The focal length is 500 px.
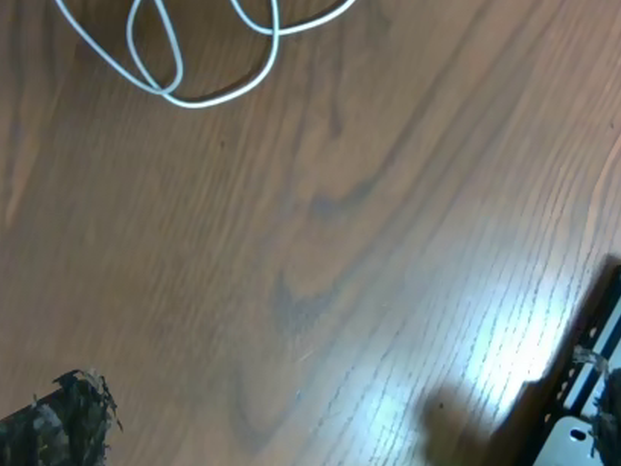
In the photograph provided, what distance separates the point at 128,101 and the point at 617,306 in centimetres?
35.2

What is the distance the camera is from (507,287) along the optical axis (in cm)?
33.1

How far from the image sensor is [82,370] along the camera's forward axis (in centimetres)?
35.5

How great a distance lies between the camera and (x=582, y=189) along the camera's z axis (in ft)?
1.059

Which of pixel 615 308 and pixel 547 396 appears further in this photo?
pixel 547 396

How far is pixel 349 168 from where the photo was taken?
1.086 feet

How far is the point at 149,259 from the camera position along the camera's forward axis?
34.5cm

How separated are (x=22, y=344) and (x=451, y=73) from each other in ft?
1.146

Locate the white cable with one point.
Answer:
(206, 101)

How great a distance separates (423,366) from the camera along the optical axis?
0.339 metres

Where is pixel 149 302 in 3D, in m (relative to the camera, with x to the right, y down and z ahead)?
(-0.110, 0.048, 0.347)

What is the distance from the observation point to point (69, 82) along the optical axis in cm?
33.8

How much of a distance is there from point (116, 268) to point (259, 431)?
152mm

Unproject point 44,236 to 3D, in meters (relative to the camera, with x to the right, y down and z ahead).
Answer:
(-0.181, 0.003, 0.348)

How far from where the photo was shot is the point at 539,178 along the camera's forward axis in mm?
324

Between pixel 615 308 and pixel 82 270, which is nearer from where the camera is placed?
pixel 615 308

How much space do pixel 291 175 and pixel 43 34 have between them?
187mm

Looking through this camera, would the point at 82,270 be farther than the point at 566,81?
Yes
